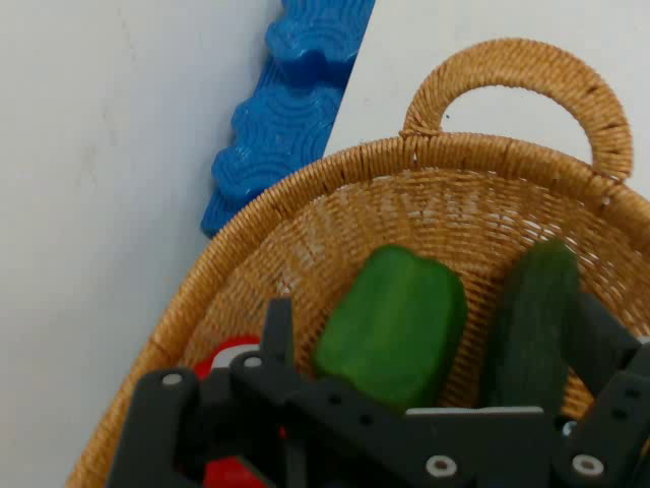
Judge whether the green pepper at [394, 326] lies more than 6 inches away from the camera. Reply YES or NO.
YES.

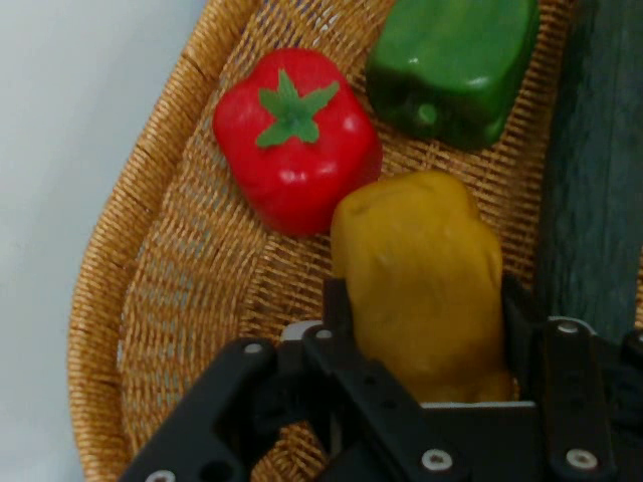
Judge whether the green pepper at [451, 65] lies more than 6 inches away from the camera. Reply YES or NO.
YES.

